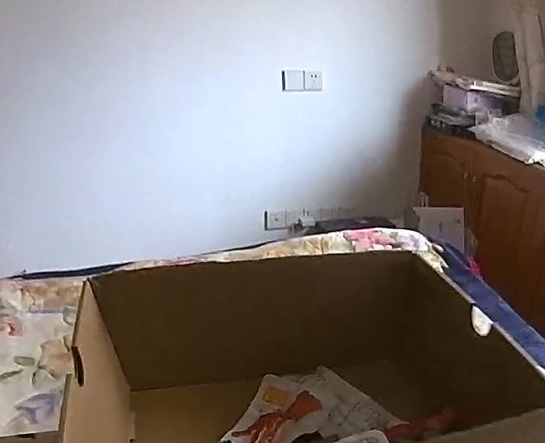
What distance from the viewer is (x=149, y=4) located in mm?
1776

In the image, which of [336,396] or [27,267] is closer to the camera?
[336,396]

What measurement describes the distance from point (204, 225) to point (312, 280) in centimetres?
171.5

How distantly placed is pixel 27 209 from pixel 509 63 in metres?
2.214

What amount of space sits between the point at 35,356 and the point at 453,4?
2.219 metres

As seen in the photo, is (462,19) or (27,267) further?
(462,19)

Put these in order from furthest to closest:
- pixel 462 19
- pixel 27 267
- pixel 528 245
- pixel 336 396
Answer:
pixel 462 19 → pixel 27 267 → pixel 528 245 → pixel 336 396

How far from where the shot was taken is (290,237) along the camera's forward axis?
2.263m

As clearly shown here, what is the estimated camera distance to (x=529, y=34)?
181.4cm

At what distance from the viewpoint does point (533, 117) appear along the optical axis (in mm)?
1883

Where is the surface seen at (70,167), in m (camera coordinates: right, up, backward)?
(-0.779, 0.237, -1.879)

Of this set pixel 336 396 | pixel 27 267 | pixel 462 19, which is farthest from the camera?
pixel 462 19

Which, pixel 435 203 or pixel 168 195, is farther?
pixel 435 203

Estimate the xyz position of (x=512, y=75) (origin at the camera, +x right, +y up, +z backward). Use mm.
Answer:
(1115, 720, -2108)

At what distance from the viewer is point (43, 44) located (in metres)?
1.693

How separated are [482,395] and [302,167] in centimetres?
185.9

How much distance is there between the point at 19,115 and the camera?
5.736ft

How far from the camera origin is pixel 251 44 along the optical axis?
194.3 cm

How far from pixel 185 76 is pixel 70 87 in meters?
0.442

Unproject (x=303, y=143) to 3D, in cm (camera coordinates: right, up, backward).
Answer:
(13.3, 33.2, -214.6)

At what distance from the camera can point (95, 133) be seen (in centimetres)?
187.2

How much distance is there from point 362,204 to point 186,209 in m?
0.802

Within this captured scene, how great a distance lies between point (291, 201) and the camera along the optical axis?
2.216 meters
